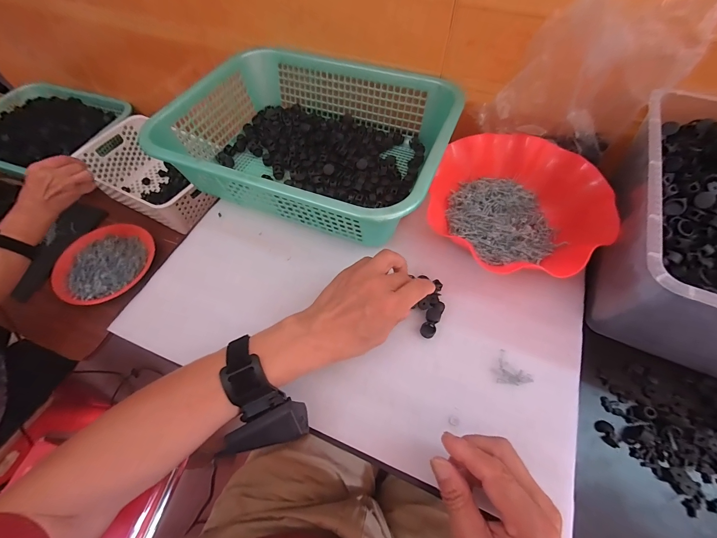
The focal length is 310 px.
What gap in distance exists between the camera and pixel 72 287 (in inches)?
24.73

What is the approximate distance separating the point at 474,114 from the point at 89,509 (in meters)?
0.64

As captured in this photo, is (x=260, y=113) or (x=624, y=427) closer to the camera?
(x=624, y=427)

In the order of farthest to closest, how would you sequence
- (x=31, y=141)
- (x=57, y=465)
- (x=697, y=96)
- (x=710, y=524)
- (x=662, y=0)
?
(x=31, y=141) → (x=697, y=96) → (x=662, y=0) → (x=710, y=524) → (x=57, y=465)

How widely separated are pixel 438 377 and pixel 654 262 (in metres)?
0.22

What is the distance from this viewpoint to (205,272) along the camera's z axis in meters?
0.42

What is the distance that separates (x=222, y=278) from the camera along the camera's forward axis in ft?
1.39

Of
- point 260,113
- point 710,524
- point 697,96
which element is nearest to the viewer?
point 710,524

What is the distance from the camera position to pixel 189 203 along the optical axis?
672mm

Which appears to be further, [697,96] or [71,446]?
[697,96]

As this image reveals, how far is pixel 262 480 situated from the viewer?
1.354 feet

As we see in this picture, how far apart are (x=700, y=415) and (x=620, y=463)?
0.10 meters

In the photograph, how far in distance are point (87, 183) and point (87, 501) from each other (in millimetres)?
575

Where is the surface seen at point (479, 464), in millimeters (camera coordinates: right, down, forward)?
(90, 145, 233)

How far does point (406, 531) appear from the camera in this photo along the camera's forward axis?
0.40m

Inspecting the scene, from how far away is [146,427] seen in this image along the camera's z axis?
0.864ft

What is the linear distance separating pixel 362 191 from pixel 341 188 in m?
0.03

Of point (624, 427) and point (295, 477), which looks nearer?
point (624, 427)

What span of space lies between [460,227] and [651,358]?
0.26 m

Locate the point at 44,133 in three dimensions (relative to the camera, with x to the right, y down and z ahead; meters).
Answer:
(-0.823, -0.356, 0.824)

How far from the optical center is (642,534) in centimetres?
27.8

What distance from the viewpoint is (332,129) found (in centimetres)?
52.8

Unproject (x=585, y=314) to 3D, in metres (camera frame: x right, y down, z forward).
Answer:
(0.270, 0.054, 0.373)
